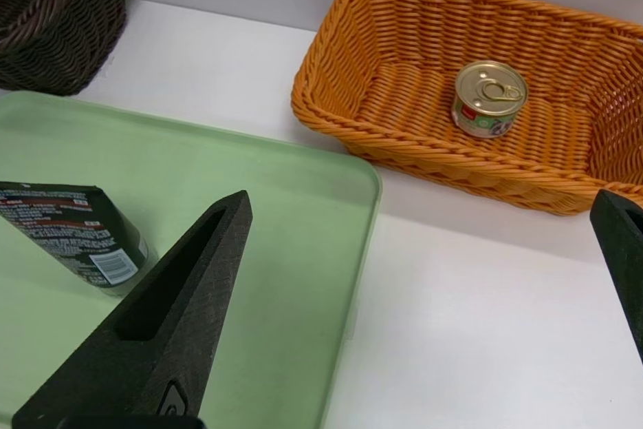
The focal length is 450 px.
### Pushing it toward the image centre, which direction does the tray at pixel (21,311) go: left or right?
right

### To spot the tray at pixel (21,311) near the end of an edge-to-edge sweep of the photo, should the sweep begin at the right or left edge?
right

